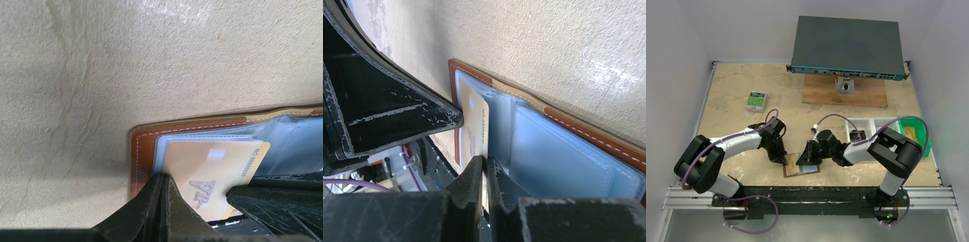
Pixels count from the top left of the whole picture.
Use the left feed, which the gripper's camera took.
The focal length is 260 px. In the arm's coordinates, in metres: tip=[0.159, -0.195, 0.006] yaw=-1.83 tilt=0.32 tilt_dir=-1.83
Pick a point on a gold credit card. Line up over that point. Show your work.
Gold credit card: at (212, 167)
Where the gripper would land: (159, 172)
Gap right in the image ≈ 0.027 m
Gap up in the image ≈ 0.007 m
Image right, in the arm's axes = (cos(yaw), sin(yaw)) = (cos(-1.83), sin(-1.83)) = (-0.256, -0.967)
Image up, in the arm's axes = (-sin(yaw), cos(yaw)) = (0.967, -0.256)
Move = gap right × image right + gap up × image up = 0.027 × (-0.256, -0.967) + 0.007 × (0.967, -0.256) = (0.000, -0.028) m
Target = tip + move = (0.159, -0.195) + (0.000, -0.028) = (0.159, -0.223) m
Distance to move = √(0.000² + (-0.028)²) = 0.028 m
Lined up already (within 0.02 m)? 0.028 ≥ 0.02, so no
